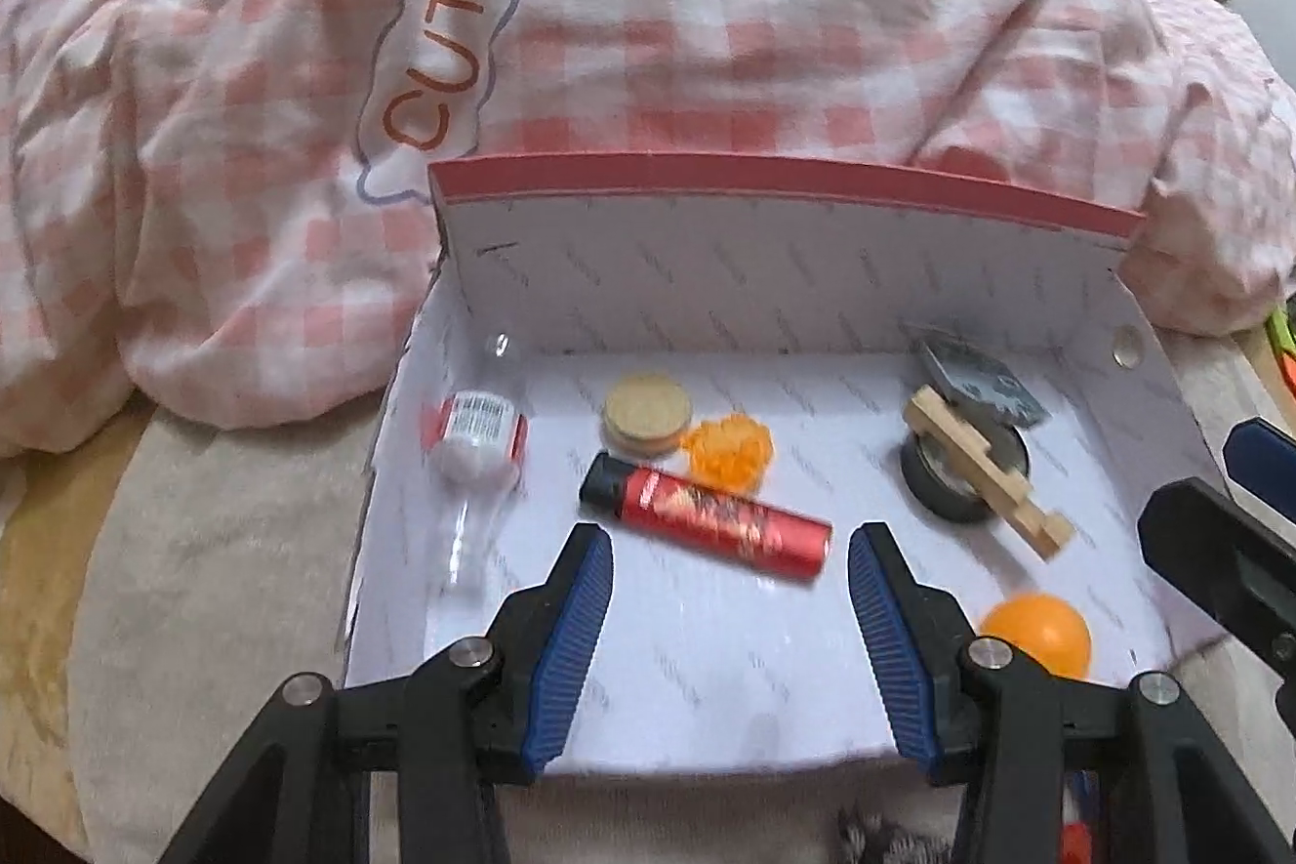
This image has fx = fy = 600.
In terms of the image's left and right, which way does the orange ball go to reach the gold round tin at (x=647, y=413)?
left
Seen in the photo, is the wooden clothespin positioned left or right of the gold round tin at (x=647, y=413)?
right
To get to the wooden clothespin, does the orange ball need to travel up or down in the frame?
up
